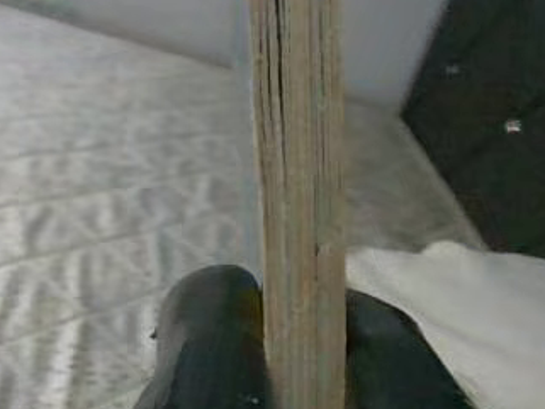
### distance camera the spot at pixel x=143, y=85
It's 1203 millimeters away.

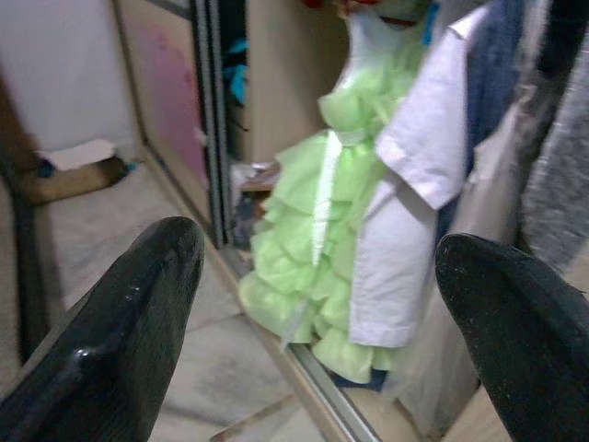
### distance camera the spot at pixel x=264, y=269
It's 783 millimeters away.

